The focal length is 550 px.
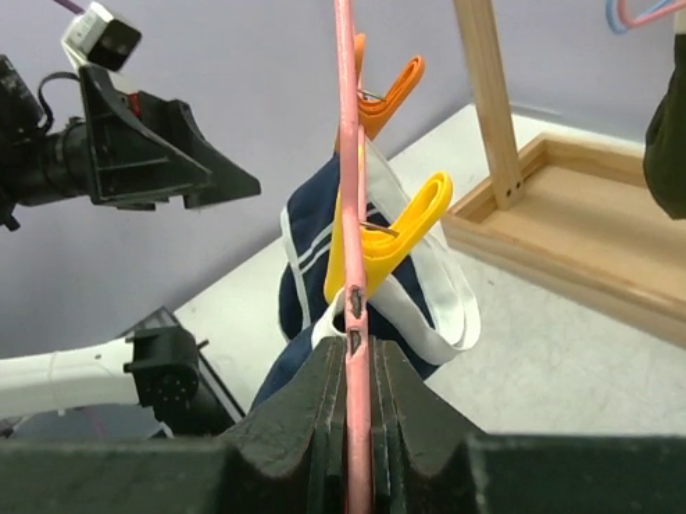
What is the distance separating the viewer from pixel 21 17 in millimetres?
674

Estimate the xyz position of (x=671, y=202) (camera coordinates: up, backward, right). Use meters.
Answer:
(0.047, -0.455, 0.280)

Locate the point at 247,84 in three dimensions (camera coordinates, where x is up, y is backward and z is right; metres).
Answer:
(0.268, -0.859, -0.147)

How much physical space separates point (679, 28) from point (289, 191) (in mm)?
677

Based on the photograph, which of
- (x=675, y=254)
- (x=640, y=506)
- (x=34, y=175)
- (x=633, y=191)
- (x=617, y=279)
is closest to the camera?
(x=640, y=506)

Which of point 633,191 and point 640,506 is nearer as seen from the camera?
point 640,506

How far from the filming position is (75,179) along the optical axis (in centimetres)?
44.8

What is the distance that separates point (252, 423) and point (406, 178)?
91.1 centimetres

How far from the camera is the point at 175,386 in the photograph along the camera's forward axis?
0.61 metres

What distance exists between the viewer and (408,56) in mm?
1007

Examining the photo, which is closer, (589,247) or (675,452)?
(675,452)

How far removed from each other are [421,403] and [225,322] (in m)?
0.78

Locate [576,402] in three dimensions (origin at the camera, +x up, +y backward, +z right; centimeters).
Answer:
(-14.7, -54.2, 23.8)

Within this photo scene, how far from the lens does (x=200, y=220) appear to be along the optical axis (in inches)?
35.53

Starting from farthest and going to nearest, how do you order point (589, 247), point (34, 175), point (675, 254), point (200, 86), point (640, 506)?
point (200, 86)
point (589, 247)
point (675, 254)
point (34, 175)
point (640, 506)

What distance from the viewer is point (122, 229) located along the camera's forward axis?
2.752 feet

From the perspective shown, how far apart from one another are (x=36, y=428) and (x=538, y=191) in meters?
0.83

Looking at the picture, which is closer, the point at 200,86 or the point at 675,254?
the point at 675,254

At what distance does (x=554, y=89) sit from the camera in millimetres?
955

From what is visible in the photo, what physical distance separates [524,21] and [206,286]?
0.71 metres

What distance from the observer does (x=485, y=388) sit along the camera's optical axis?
59.2 centimetres

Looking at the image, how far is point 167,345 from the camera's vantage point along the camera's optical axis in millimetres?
619

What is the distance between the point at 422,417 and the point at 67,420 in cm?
85.9
